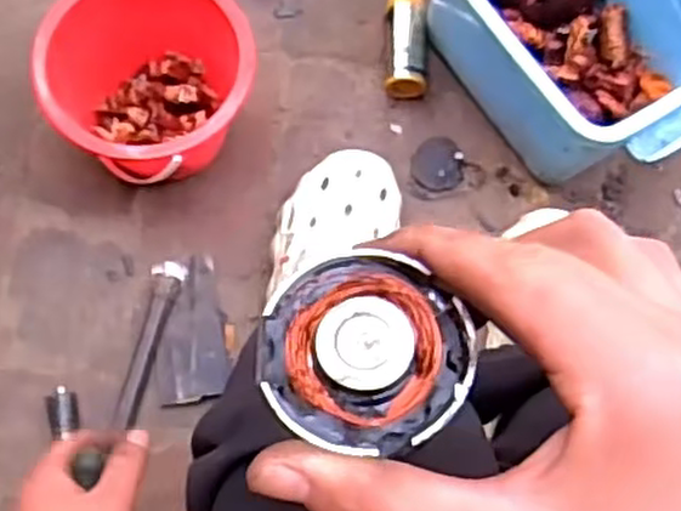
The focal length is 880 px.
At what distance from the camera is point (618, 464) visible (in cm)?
18.9

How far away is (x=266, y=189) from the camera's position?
85.5 centimetres

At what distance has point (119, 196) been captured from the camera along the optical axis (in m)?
0.848

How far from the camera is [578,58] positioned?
0.828 meters

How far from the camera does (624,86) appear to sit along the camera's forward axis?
83.5 centimetres

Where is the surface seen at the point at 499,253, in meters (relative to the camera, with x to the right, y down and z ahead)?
(0.038, 0.000, 0.212)

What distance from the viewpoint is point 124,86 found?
840 millimetres

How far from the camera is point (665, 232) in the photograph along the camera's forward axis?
866 mm

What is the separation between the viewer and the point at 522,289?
0.205 m

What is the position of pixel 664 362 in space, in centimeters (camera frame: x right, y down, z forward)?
(7.1, 2.4, 19.1)

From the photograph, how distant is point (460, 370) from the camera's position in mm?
213

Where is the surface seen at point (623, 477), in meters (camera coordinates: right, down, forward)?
(0.062, 0.049, 0.189)
